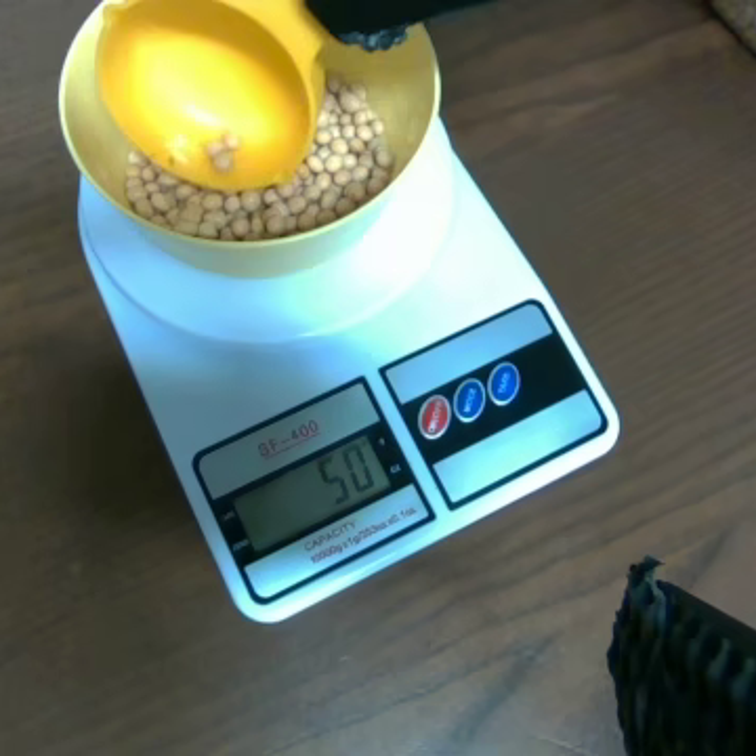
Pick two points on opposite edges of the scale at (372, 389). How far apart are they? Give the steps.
Actual span: about 15.1 cm
Edges: (151, 415), (510, 235)
Span in the image = sqrt((510 - 151)^2 + (415 - 235)^2) = 402 px
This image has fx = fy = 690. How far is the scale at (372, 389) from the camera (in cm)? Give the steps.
Distance = focal length * actual span / span in the image = 690 * 15.1 / 402 = 25.9 cm
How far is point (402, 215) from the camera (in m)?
0.24
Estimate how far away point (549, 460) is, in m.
0.24
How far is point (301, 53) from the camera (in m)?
0.17
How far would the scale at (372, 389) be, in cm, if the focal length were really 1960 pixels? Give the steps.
Distance = focal length * actual span / span in the image = 1960 * 15.1 / 402 = 73.6 cm
